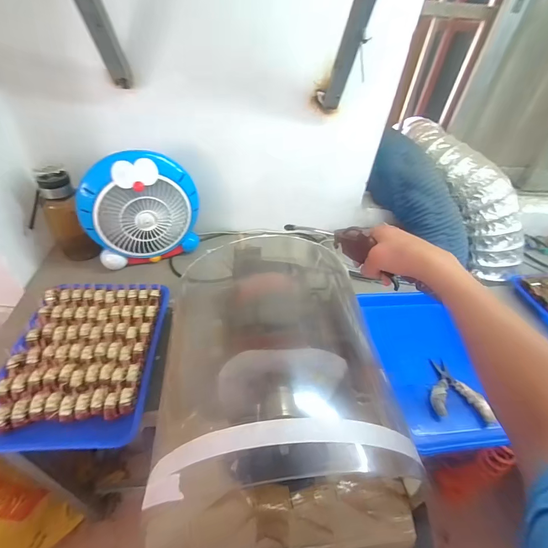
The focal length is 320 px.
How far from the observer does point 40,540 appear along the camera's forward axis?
0.856m

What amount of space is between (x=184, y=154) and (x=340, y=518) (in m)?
0.782

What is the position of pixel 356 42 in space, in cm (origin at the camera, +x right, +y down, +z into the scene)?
(13.7, -38.8, 53.4)

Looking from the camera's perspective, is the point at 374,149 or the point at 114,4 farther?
the point at 374,149

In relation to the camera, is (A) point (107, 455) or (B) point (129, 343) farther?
(A) point (107, 455)

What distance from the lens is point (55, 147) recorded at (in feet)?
2.282

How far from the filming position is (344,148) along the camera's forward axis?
78.3cm

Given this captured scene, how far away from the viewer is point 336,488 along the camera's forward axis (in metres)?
0.443

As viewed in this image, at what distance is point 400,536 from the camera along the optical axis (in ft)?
1.381

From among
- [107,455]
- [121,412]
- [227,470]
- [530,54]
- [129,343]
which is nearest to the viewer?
[227,470]

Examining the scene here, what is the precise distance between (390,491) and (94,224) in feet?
2.306

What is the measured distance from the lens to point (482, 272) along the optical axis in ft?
2.828

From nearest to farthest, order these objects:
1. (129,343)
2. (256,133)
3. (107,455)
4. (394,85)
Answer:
(129,343)
(394,85)
(256,133)
(107,455)

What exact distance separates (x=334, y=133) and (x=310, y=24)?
0.227 meters

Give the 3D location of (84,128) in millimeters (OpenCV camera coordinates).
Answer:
(-415, -319, 684)

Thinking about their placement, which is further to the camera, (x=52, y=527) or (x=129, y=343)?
(x=52, y=527)

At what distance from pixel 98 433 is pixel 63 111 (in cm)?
63.3

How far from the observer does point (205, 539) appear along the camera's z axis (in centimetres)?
40.5

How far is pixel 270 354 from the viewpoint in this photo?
0.426 meters

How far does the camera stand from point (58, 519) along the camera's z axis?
2.959 ft

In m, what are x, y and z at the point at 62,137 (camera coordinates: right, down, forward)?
(-0.467, -0.301, 0.687)

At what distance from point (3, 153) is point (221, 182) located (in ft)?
1.526

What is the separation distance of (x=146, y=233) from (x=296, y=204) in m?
0.403
